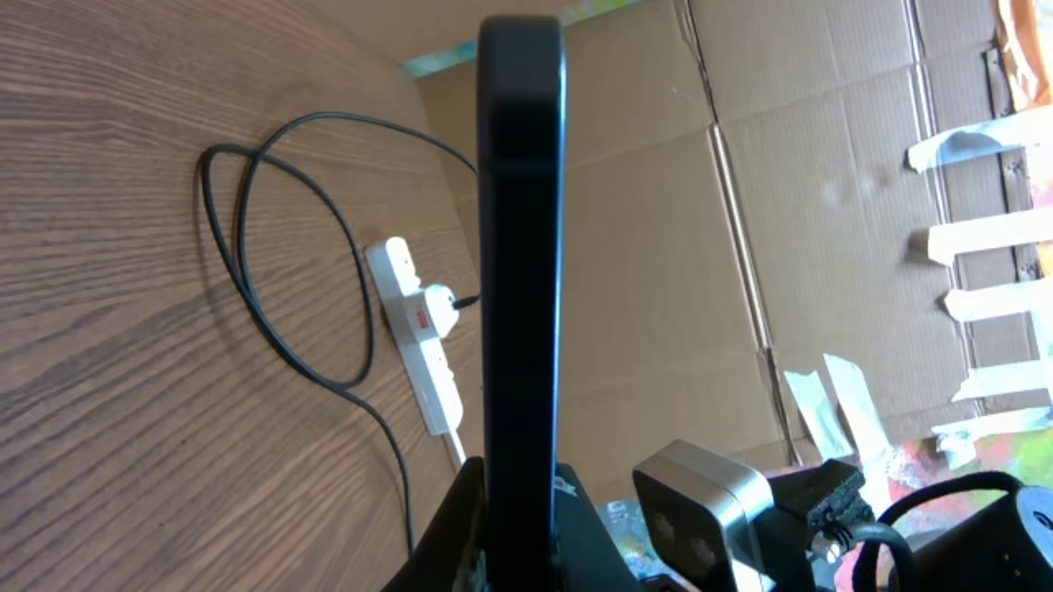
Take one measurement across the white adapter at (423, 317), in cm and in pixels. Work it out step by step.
Actual size ≈ 20.3 cm
Endpoints: (396, 237), (459, 421)
Apparent size = √((459 − 396)² + (421 − 237)²) = 194 px
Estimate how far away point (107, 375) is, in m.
0.234
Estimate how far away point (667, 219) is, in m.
0.878
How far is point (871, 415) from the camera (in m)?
0.907
